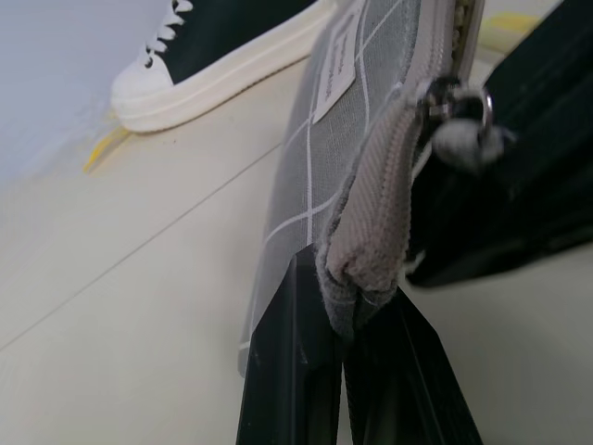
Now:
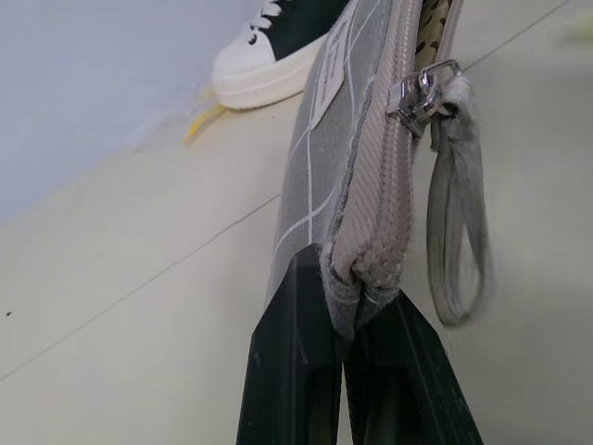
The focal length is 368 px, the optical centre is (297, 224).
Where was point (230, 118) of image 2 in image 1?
[135, 141]
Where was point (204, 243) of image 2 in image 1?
[95, 282]
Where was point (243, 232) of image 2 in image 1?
[134, 268]
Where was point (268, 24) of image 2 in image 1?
[163, 48]
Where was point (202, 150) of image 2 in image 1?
[103, 178]
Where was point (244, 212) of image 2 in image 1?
[137, 247]
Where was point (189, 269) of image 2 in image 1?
[78, 312]
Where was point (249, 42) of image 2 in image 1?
[146, 65]
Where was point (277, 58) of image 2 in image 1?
[175, 82]
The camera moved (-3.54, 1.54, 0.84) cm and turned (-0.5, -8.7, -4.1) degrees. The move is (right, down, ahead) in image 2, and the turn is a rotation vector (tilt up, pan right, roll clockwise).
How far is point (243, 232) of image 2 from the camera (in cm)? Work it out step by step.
Match in image 1: (134, 268)
Lens distortion: small
Corrected for the turn = (134, 268) rotated by (0.5, 8.7, 4.1) degrees = (195, 253)
Parallax in x = 195 - 243 = -48 px
Pixels from centre = 195 - 297 = -102 px
Depth = (focal length · move right - pixels from centre · move ahead) / parallax = (368 · (-3.54) - (-102) · 0.84) / (-48) = (-1302.72 - (-85.68)) / (-48) = -1217.04 / (-48) = 25.4 cm
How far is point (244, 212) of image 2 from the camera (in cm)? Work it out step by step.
Match in image 1: (137, 247)
Lens distortion: small
Corrected for the turn = (137, 247) rotated by (0.5, 8.7, 4.1) degrees = (199, 234)
Parallax in x = 199 - 244 = -45 px
Pixels from centre = 199 - 297 = -98 px
Depth = (focal length · move right - pixels from centre · move ahead) / parallax = (368 · (-3.54) - (-98) · 0.84) / (-45) = (-1302.72 - (-82.32)) / (-45) = -1220.4 / (-45) = 27.1 cm
